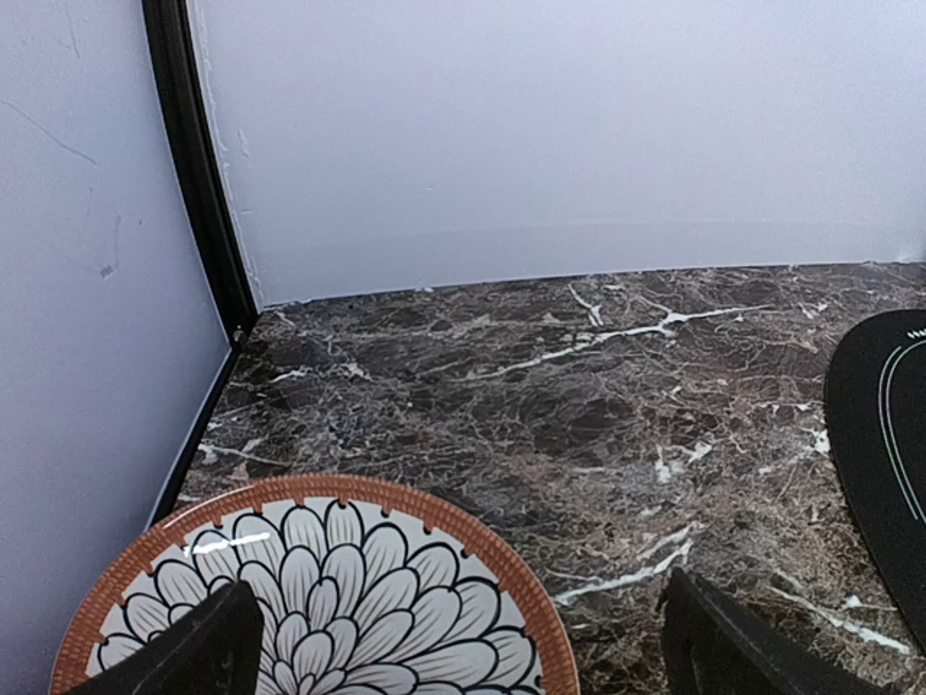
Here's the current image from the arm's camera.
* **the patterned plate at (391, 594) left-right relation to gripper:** left
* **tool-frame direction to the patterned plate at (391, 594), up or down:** down
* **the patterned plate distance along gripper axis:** 3 inches
